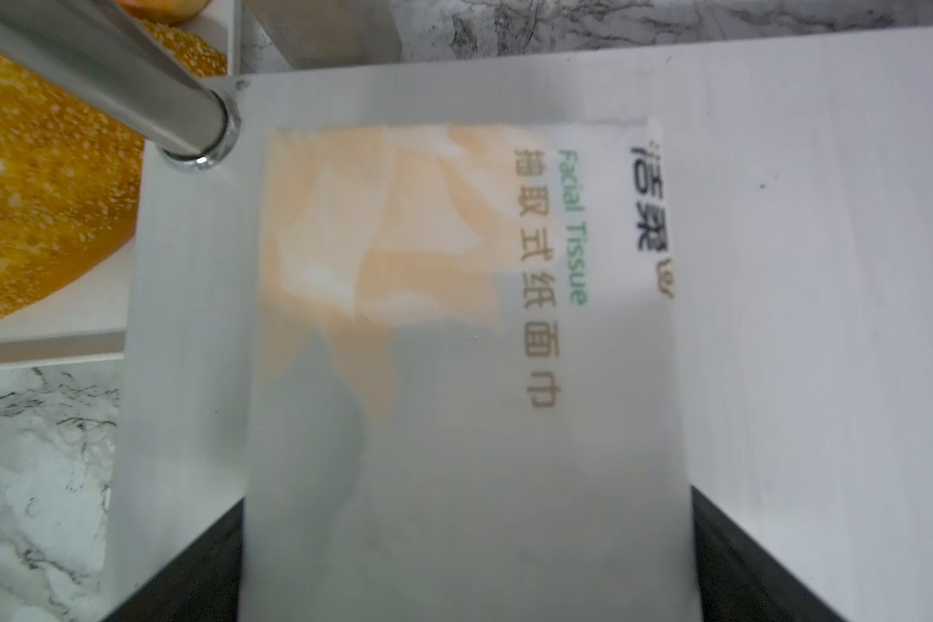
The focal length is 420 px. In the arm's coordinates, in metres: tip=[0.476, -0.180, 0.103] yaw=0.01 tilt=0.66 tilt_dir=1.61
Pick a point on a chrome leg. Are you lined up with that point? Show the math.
Chrome leg: at (50, 19)
Spot straight below the gripper: (466, 471)
Offset right in the picture ≈ -0.093 m
Offset up in the picture ≈ 0.100 m
Picture right, in the arm's axes = (cos(yaw), sin(yaw)) = (cos(0.01), sin(0.01)) = (1.000, 0.010)
Picture up, in the arm's axes = (-sin(yaw), cos(yaw)) = (-0.010, 1.000)
Move = offset right * picture right + offset up * picture up = -0.093 * (1.000, 0.010) + 0.100 * (-0.010, 1.000) = (-0.094, 0.099) m
Goal = tip + move = (0.476, -0.180) + (-0.094, 0.099) = (0.382, -0.081) m
Length of the move = sqrt((-0.094)^2 + 0.099^2) = 0.137 m
Lined up (within 0.02 m)? 0.137 >= 0.02, so no
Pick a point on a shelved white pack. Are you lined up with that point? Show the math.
Shelved white pack: at (469, 309)
Spot straight below the gripper: (466, 471)
Offset right in the picture ≈ 0.001 m
Offset up in the picture ≈ 0.039 m
Picture right, in the arm's axes = (cos(yaw), sin(yaw)) = (cos(0.01), sin(0.01)) = (1.000, 0.010)
Picture up, in the arm's axes = (-sin(yaw), cos(yaw)) = (-0.010, 1.000)
Move = offset right * picture right + offset up * picture up = 0.001 * (1.000, 0.010) + 0.039 * (-0.010, 1.000) = (0.001, 0.039) m
Goal = tip + move = (0.476, -0.180) + (0.001, 0.039) = (0.477, -0.141) m
Length of the move = sqrt(0.001^2 + 0.039^2) = 0.039 m
Lined up (within 0.02 m)? 0.039 >= 0.02, so no
